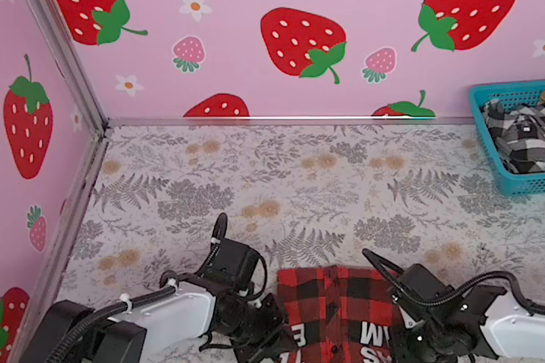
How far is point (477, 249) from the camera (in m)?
1.029
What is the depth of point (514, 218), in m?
1.069
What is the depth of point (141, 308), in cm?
55.4
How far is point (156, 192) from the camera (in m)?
1.112
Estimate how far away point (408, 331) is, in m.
0.803
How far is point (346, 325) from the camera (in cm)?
88.1
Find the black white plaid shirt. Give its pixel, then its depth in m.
(540, 137), 1.074 m
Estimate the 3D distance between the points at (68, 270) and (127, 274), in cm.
11.1
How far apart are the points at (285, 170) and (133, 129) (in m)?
0.371
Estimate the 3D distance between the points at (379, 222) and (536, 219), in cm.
31.2
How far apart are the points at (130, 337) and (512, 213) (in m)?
0.816
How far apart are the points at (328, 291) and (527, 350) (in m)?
0.394
